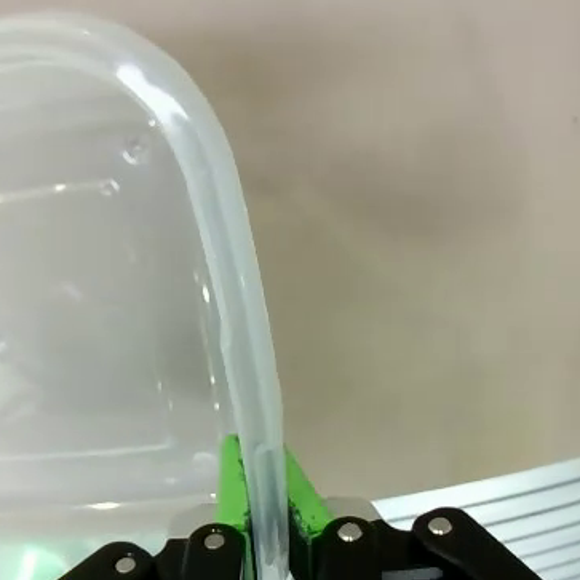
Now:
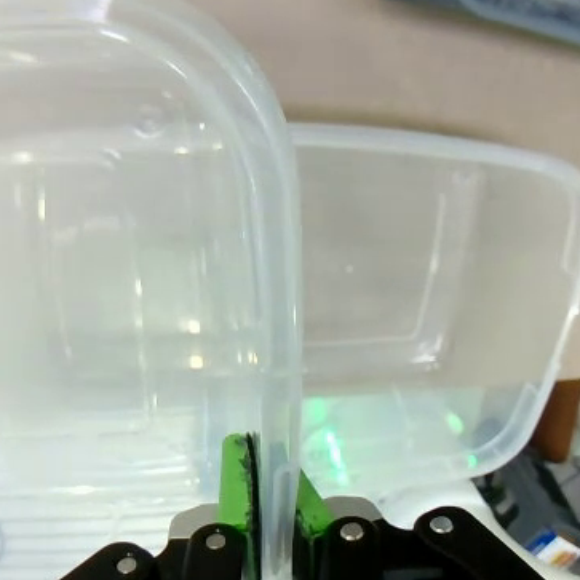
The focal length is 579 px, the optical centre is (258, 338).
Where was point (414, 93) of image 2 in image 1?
out of view
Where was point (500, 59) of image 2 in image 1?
out of view
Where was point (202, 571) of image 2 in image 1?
on the gripper
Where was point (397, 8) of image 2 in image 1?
out of view
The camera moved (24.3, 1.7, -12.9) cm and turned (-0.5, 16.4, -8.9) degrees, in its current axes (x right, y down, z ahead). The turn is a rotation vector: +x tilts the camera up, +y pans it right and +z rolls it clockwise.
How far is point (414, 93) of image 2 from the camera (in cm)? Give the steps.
In image 1: out of view, so can't triangulate
Depth by eye ≈ 33.2 cm
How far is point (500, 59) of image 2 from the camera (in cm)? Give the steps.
In image 1: out of view, so can't triangulate
Depth by eye ≈ 32.7 cm
